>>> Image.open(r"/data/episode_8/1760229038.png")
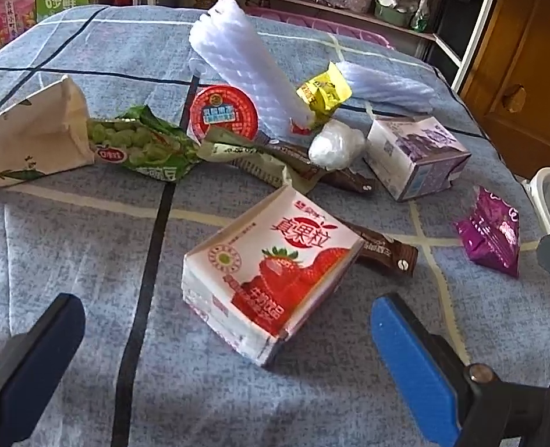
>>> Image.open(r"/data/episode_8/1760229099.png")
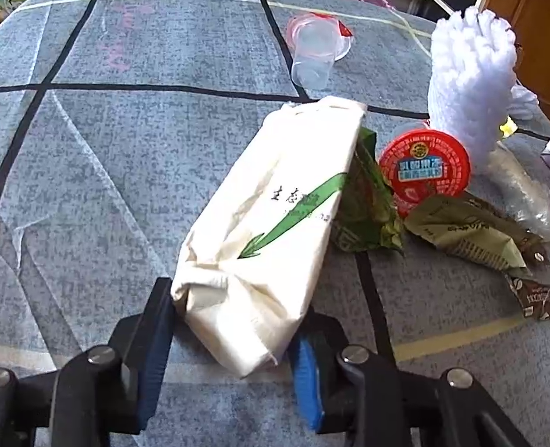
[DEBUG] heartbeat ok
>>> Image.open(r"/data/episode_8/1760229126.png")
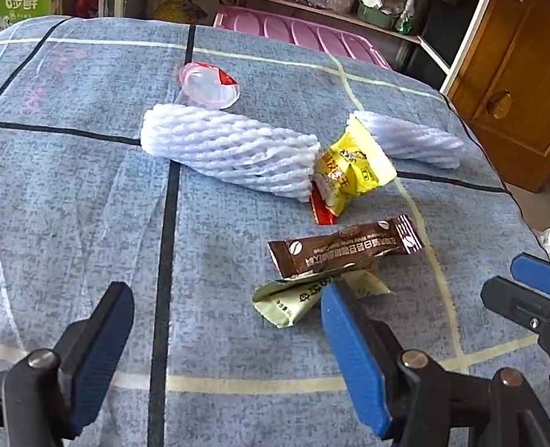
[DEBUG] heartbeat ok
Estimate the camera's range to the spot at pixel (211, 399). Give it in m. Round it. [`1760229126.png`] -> Relative to the camera, the spot at pixel (211, 399) sits at a depth of 0.14 metres.
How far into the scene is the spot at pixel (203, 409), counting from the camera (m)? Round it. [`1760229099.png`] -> The spot at pixel (203, 409) is at a depth of 0.10 metres.
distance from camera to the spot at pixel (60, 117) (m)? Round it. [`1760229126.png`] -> Along the camera's viewing axis, the spot at pixel (60, 117) is 0.22 metres out.
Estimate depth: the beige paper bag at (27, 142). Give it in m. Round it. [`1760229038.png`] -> Seen from the camera, the beige paper bag at (27, 142) lies at a depth of 0.18 metres.
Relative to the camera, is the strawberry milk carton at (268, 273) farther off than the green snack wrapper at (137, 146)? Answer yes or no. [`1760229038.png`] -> no
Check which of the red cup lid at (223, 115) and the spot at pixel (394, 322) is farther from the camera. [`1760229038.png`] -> Of the red cup lid at (223, 115) and the spot at pixel (394, 322), the more distant from the viewpoint is the red cup lid at (223, 115).
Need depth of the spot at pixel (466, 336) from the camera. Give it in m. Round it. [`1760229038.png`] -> The spot at pixel (466, 336) has a depth from the camera of 0.18 metres.
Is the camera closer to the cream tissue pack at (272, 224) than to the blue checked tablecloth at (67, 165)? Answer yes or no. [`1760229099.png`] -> yes
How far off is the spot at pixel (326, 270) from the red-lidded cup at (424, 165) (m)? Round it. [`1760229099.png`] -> The Euclidean distance from the red-lidded cup at (424, 165) to the spot at pixel (326, 270) measures 0.07 metres.
